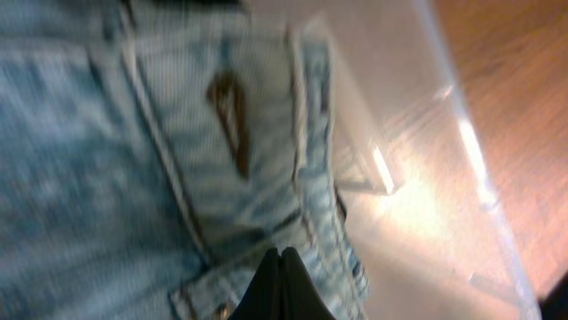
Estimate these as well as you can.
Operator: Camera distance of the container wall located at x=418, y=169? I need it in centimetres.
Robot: 27.8 centimetres.
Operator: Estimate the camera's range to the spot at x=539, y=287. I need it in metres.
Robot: 0.371 metres.
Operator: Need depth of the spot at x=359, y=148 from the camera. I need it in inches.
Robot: 9.9 inches.
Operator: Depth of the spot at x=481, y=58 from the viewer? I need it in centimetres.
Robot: 29.7 centimetres.
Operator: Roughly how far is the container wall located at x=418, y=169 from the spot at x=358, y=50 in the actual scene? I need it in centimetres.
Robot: 12.7 centimetres.
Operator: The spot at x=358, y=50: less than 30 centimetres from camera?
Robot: Yes.
